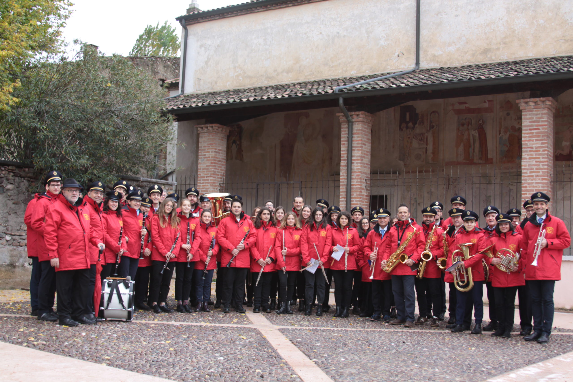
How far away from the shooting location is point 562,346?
264 inches

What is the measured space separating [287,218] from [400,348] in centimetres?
317

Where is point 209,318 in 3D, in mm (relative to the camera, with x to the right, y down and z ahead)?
(-1098, 1831, 7703)

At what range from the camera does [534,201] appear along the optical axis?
7090 millimetres

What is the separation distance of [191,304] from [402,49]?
9671 millimetres

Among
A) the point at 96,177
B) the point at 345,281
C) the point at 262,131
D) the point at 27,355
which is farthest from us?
the point at 262,131

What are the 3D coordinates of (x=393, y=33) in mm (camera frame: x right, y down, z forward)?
(3002, -4404, 15070)

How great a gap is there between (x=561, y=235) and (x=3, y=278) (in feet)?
34.0

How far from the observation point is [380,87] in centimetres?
1266

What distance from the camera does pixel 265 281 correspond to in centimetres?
874

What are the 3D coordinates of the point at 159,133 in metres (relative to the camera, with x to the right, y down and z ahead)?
(-3.09, -1.40, 13.05)

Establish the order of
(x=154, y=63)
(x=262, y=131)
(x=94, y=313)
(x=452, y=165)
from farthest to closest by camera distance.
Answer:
(x=154, y=63), (x=262, y=131), (x=452, y=165), (x=94, y=313)

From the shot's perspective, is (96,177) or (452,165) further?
(452,165)

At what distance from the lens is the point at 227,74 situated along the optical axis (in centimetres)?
1738

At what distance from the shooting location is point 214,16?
695 inches

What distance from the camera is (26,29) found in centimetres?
1255

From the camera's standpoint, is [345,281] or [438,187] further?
[438,187]

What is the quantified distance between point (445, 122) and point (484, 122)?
106cm

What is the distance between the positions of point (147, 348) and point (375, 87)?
9057 mm

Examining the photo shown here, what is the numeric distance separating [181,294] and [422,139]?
9607 millimetres

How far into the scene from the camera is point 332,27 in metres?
15.9

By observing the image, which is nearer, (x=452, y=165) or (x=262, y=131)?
(x=452, y=165)

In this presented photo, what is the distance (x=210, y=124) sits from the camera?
612 inches
